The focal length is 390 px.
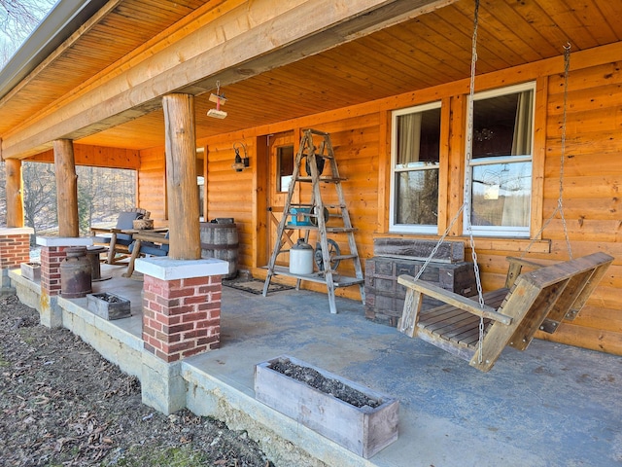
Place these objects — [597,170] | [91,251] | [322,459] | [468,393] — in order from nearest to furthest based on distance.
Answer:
1. [322,459]
2. [468,393]
3. [597,170]
4. [91,251]

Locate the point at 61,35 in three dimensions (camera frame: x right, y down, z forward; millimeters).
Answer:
(-1912, -1517, 3023)

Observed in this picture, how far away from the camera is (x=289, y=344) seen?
301 cm

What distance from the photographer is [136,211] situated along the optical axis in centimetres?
754

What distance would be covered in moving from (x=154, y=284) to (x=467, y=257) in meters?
2.71

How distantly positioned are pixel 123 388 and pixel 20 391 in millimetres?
840

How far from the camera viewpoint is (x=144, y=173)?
8516 millimetres

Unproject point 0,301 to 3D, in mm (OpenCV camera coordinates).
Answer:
(-4756, 1035, 6039)

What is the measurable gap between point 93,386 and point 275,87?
125 inches

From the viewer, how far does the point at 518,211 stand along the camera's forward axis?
11.5 ft

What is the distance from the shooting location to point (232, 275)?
5805 mm

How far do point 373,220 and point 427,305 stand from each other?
1.35 metres

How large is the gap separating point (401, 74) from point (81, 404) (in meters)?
3.76

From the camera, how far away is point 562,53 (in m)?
3.09

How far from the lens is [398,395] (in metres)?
2.19

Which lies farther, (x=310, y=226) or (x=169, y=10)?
(x=310, y=226)

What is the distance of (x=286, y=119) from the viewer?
537 centimetres

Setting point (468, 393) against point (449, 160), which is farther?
point (449, 160)

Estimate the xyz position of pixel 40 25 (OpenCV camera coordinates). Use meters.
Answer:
(-2.08, -1.60, 3.03)

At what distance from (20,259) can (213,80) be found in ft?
19.6

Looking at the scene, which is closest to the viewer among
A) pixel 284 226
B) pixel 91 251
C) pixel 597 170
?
pixel 597 170

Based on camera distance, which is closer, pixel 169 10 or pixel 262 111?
pixel 169 10

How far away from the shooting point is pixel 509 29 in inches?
106
